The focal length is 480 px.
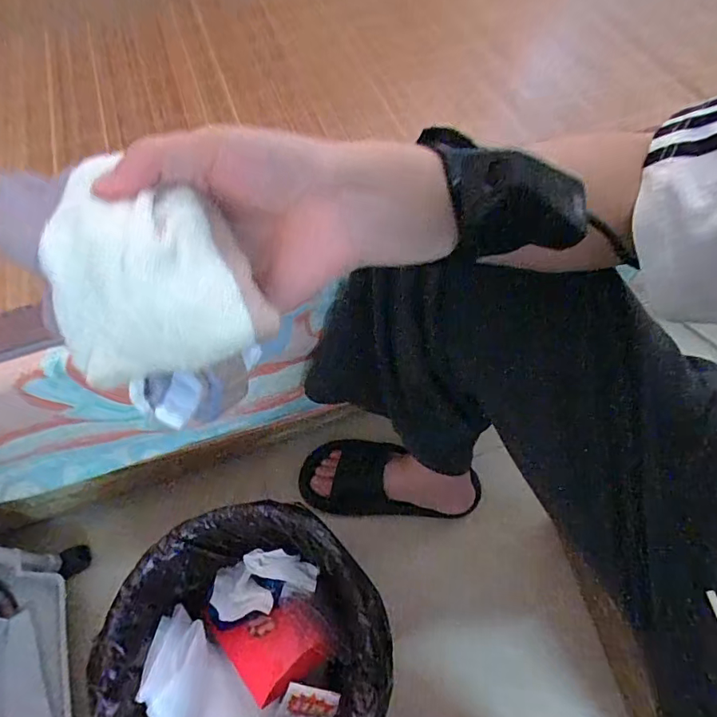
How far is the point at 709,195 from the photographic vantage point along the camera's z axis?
0.797 feet

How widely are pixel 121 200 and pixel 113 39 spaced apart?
0.630m

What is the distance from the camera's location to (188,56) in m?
0.619

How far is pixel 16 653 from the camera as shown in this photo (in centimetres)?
58.6

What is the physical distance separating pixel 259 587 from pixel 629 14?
911 millimetres

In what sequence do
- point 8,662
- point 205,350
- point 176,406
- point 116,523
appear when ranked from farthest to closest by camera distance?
point 116,523
point 8,662
point 176,406
point 205,350

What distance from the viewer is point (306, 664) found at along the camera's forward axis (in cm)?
45.8

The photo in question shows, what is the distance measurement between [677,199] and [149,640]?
0.558 m

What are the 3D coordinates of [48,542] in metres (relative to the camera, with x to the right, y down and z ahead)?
(-0.416, 0.247, 0.646)

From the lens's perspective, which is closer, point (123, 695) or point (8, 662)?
point (123, 695)

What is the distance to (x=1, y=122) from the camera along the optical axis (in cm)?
58.0

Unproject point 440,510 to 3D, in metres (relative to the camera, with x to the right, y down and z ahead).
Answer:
(0.112, 0.209, 0.661)

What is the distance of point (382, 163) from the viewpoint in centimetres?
22.4

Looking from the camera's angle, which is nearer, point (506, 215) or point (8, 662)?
point (506, 215)

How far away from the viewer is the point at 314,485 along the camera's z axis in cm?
68.8

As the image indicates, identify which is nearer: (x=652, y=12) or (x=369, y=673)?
(x=369, y=673)

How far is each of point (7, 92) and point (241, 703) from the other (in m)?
0.757

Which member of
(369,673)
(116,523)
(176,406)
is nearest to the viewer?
(176,406)

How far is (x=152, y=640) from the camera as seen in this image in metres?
0.477

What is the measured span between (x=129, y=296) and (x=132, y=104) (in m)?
0.543

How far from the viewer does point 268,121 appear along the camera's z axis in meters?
0.584

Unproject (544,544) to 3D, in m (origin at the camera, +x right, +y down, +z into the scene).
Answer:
(0.262, 0.260, 0.676)

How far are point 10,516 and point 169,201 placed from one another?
627 millimetres
